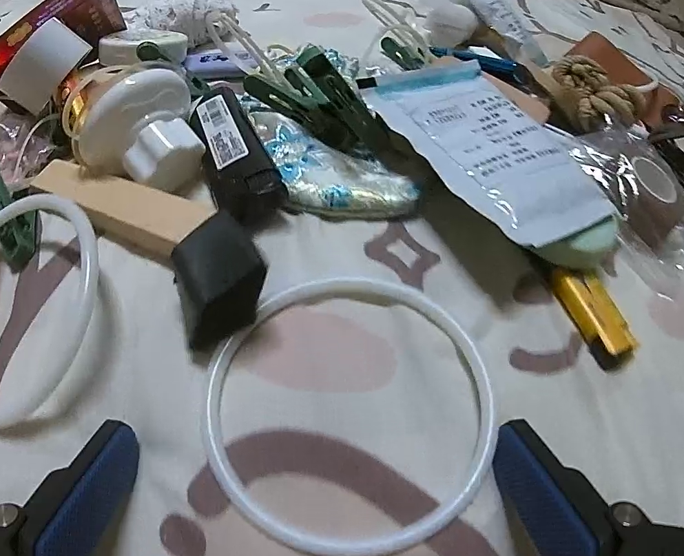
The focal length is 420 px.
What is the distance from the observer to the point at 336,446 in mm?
103

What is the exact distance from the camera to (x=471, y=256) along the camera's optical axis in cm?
14.7

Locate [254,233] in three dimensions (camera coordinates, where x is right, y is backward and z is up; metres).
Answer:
(-0.030, -0.144, 0.015)

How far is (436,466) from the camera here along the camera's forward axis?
0.102m

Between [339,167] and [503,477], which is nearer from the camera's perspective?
[503,477]

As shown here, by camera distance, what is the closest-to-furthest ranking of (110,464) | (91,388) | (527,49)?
(110,464) < (91,388) < (527,49)

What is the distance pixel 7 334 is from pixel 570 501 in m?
0.168

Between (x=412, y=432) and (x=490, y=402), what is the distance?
0.085ft

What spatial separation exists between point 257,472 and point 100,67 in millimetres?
201

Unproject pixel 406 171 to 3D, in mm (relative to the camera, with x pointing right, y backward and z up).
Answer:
(26, -162, 42)

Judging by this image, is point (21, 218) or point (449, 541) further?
point (21, 218)

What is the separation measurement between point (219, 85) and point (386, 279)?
146 millimetres

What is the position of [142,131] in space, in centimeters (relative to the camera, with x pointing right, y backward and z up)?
(-7.1, -13.6, 5.5)

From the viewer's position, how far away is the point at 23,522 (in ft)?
0.176

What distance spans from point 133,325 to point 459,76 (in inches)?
6.72

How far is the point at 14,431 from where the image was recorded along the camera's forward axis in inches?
3.60

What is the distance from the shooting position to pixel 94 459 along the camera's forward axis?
78 mm

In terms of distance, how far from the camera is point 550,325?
133 millimetres

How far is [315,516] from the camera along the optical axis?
0.300 feet

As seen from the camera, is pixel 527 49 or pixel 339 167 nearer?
pixel 339 167

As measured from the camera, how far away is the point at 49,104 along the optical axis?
5.95 inches

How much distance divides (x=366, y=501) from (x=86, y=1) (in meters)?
0.256

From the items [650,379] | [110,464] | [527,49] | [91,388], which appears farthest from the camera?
[527,49]
